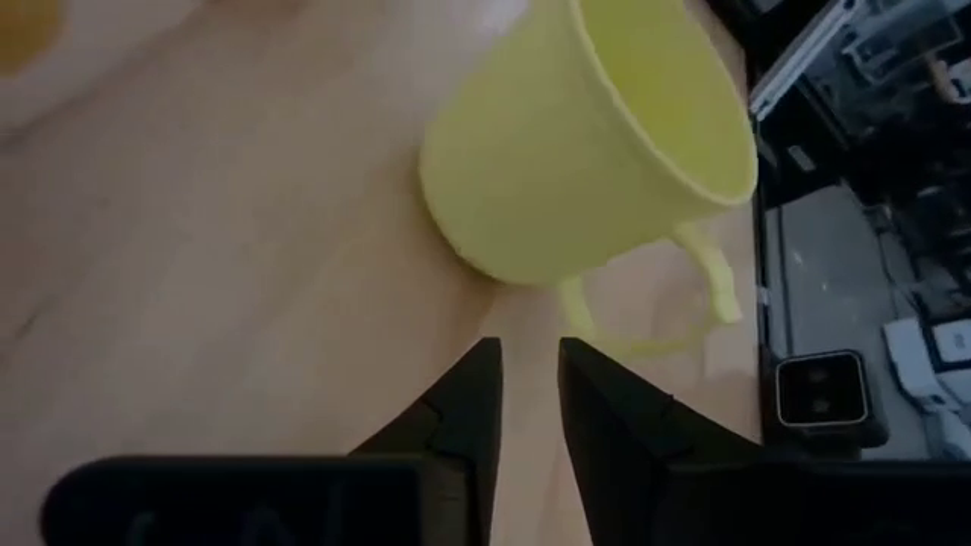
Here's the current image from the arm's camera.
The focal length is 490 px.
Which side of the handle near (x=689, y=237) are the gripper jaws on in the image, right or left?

left

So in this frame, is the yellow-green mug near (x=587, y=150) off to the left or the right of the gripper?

right

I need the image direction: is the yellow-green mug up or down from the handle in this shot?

up

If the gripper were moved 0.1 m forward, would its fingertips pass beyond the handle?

yes

